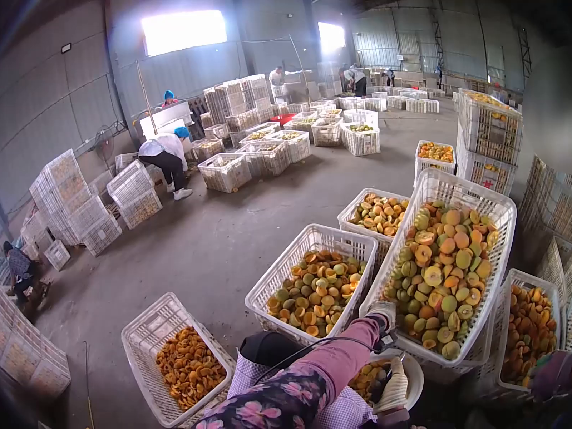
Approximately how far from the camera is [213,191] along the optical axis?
2305 mm

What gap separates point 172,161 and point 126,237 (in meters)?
1.02

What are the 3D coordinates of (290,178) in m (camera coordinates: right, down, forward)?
(0.045, -0.357, 2.176)

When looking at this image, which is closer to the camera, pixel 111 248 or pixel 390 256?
pixel 390 256

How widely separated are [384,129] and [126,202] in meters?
3.57

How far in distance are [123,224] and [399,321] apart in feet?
9.77

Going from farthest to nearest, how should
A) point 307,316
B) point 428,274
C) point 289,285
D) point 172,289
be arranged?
point 172,289 > point 289,285 > point 307,316 > point 428,274

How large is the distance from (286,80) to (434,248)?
538.2cm

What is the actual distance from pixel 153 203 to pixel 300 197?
1.67m

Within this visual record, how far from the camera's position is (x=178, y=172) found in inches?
90.20

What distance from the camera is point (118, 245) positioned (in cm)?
186.1

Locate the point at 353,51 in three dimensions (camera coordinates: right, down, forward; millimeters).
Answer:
(3302, -8255, 8426)

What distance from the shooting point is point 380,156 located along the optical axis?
226.3 cm

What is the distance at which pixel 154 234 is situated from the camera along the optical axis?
190.3 centimetres

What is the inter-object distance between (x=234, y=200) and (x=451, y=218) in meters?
1.81

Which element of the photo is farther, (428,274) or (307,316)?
(307,316)

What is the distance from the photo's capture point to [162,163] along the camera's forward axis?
2311mm

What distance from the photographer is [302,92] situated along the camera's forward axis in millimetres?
4637

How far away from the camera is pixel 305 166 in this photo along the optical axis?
7.789ft

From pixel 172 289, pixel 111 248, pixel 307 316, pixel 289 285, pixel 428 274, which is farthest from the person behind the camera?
pixel 111 248

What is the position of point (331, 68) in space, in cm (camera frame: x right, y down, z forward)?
(147.0, -490.4, 608.2)

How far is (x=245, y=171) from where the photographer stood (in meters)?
2.23

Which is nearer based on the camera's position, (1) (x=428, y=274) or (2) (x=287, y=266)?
(1) (x=428, y=274)
